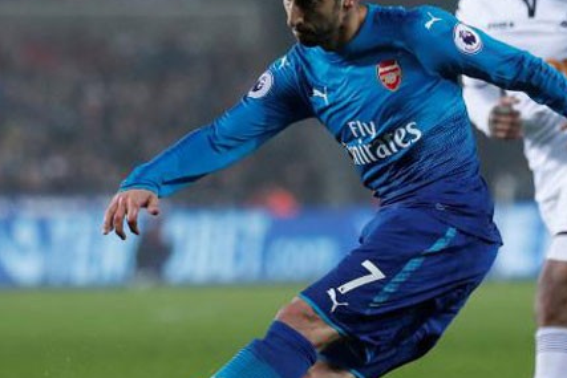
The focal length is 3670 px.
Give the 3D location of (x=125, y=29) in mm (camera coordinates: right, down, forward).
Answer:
(-3082, -3109, 71692)

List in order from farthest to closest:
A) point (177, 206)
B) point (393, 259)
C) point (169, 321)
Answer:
point (177, 206) > point (169, 321) > point (393, 259)

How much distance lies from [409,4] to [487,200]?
186 ft

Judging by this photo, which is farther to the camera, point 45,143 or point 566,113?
point 45,143

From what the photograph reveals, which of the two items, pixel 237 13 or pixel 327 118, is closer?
pixel 327 118

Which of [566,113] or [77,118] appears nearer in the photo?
[566,113]

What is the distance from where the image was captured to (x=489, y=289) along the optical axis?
4864 centimetres

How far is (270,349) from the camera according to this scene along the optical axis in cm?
1011

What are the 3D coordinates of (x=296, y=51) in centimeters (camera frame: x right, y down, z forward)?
(4, -41, 1095)

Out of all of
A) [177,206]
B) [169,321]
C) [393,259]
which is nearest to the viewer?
[393,259]

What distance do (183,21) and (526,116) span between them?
56833mm

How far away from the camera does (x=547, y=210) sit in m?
14.8

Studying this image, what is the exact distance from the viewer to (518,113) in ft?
45.9

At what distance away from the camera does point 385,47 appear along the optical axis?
34.8 ft

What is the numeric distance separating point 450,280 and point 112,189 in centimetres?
4663

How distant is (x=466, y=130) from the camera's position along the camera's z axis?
35.9 feet

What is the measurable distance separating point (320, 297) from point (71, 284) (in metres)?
41.2

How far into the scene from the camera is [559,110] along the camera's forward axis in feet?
35.1

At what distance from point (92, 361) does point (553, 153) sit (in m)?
12.5

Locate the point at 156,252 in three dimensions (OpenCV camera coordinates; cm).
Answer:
(-182, 91, 5231)

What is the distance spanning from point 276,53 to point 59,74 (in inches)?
205

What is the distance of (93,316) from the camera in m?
37.8

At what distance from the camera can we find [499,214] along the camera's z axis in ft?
166
